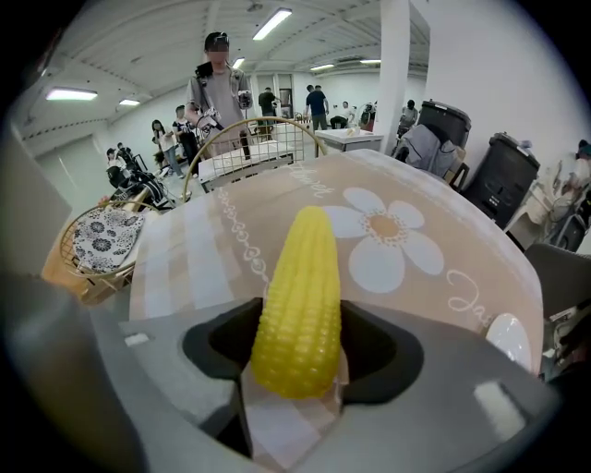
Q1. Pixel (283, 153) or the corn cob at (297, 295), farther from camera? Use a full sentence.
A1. Seen from the camera, of pixel (283, 153) and the corn cob at (297, 295) the further one is pixel (283, 153).

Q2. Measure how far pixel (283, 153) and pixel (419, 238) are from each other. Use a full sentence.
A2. A straight line from pixel (283, 153) to pixel (419, 238) would be 103 cm long.

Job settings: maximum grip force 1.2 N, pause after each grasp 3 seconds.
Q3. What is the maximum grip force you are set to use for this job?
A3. 1.2 N

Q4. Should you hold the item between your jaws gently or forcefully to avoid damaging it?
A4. Gently

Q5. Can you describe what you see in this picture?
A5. My gripper's jaws are around a yellow corn cob above a table with a beige flowered cloth, in a white room with several people in the background.

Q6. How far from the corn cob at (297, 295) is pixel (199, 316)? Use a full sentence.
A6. Measured point to point, pixel (199, 316) and the corn cob at (297, 295) are 10 cm apart.

